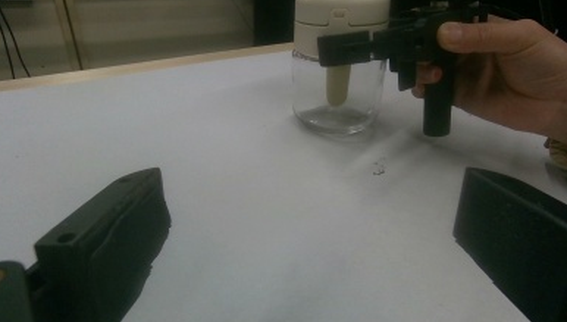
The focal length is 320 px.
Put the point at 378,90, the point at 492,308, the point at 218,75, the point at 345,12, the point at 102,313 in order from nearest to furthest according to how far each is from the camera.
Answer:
the point at 102,313 → the point at 492,308 → the point at 345,12 → the point at 378,90 → the point at 218,75

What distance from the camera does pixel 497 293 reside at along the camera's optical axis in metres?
0.176

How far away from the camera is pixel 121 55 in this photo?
1.418 m

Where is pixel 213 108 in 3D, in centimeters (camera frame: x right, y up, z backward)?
(-7.4, 5.6, -33.5)

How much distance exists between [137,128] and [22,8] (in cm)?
123.8

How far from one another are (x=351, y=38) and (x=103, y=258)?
0.745 ft

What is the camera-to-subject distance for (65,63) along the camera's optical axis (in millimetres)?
1265

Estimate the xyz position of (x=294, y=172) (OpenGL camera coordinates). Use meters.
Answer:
(0.009, -0.009, -0.253)

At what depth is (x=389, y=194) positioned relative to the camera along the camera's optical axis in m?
0.241

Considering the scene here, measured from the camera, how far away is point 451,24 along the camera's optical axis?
222 millimetres

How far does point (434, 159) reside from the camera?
0.293 meters

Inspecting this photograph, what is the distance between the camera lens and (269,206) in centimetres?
21.8

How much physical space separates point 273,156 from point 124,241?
20.3 cm

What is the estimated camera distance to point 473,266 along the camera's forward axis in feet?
0.624

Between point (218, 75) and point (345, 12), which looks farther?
point (218, 75)

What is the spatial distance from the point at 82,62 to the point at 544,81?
5.048 feet

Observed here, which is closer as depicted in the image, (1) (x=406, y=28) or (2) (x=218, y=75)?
(1) (x=406, y=28)

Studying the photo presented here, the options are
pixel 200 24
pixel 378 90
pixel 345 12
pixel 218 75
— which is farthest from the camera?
pixel 200 24

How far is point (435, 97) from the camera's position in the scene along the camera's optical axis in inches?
11.06

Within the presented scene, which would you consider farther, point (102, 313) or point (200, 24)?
point (200, 24)

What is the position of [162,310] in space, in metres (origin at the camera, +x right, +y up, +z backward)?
(-0.057, -0.071, -0.148)

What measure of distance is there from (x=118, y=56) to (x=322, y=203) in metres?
1.498

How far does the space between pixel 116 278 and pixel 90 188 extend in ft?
0.582
